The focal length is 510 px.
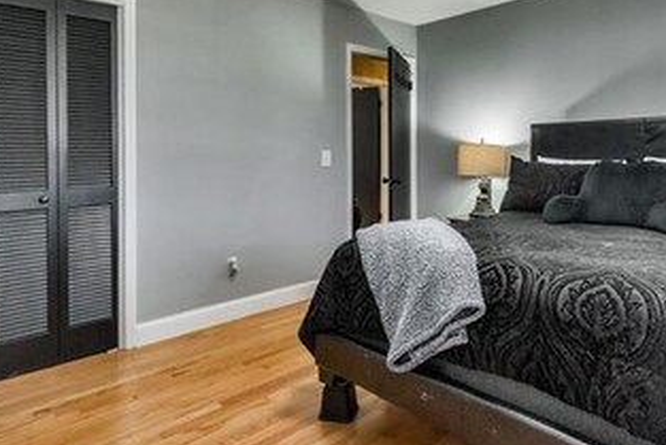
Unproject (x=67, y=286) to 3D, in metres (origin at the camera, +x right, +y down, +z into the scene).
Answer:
(-1.39, 0.31, 3.01)

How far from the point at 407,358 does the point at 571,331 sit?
563mm

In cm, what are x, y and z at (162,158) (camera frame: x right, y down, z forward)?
(-100, -42, 323)

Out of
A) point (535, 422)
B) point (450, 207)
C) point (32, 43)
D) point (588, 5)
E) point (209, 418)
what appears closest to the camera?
point (535, 422)

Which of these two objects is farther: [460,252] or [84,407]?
[84,407]

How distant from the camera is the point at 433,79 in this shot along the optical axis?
4513 millimetres

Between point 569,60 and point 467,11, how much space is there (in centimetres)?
109

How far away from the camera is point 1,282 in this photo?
2810mm

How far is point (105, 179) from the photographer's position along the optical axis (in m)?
3.08

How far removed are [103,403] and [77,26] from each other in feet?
6.38

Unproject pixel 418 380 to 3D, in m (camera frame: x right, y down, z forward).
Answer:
(0.31, 0.53, 1.79)

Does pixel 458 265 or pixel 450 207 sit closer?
pixel 458 265

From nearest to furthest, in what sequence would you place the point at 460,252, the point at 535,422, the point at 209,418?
the point at 535,422
the point at 460,252
the point at 209,418

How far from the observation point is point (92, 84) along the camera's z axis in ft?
9.72

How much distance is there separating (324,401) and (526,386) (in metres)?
0.99

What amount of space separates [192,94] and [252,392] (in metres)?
1.85

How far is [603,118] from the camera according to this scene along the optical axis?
3257 mm

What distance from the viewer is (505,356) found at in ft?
5.04

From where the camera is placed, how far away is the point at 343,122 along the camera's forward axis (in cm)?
404

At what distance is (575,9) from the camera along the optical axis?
3.35 meters

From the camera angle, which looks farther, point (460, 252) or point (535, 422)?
point (460, 252)

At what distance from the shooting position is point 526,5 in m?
3.67

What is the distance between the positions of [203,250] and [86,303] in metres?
0.70
